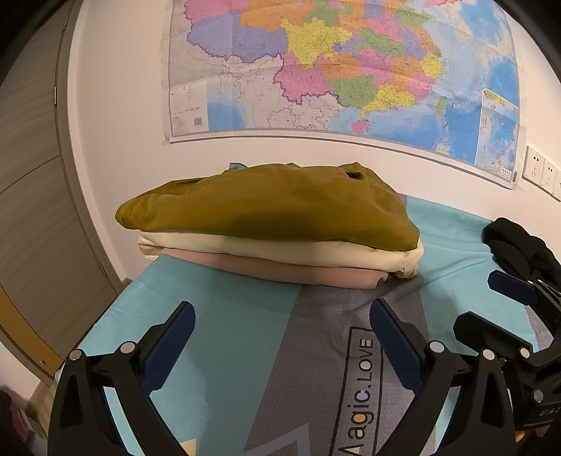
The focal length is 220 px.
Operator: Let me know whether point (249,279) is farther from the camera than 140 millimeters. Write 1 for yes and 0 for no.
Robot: 1
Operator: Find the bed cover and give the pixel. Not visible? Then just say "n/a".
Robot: (224,315)
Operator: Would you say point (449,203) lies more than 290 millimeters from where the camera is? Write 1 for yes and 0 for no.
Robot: 1
